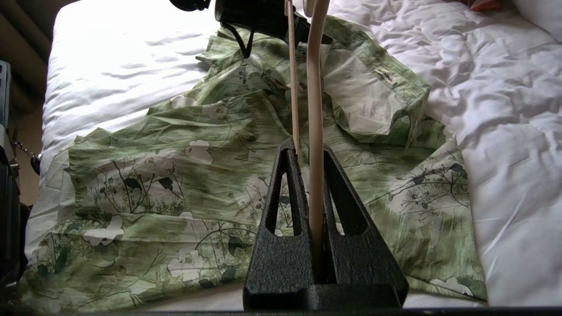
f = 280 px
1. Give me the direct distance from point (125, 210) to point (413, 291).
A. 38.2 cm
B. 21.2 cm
A
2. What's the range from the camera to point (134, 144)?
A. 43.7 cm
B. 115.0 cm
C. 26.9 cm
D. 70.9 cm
A
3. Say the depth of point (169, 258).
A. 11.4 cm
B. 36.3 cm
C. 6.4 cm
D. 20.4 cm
B
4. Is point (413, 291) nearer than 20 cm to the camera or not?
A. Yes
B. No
B
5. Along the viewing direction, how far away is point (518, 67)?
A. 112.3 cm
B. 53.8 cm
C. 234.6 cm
B
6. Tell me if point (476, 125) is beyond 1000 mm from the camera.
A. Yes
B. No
B
